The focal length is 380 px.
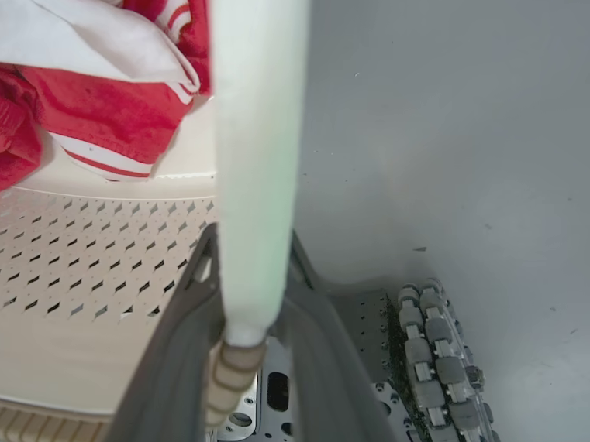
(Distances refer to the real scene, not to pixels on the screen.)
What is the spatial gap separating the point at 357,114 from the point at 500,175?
0.573 feet

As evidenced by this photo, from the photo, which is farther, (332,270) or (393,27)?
(332,270)

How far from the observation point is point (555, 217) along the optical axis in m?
0.48

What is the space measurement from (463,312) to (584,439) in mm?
320

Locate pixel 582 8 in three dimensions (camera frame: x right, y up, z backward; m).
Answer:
(0.258, 0.192, -0.365)

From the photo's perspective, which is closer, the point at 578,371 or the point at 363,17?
the point at 363,17

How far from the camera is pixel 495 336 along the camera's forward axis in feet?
1.89

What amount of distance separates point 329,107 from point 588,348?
481mm

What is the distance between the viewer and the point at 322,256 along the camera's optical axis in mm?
545

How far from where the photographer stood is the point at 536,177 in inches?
17.92

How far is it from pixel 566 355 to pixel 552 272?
148 millimetres

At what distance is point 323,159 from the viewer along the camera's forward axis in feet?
1.53

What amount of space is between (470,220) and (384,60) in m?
0.22

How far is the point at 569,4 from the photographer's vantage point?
14.37 inches

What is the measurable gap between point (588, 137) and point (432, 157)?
0.491 ft

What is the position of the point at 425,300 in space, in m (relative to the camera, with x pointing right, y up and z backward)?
(0.138, -0.086, -0.440)

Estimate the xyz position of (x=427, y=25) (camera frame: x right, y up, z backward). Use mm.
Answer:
(128, 191, -387)

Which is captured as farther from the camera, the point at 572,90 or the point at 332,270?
the point at 332,270

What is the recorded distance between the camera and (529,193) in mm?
466

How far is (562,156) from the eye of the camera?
440mm

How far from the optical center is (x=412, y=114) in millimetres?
434
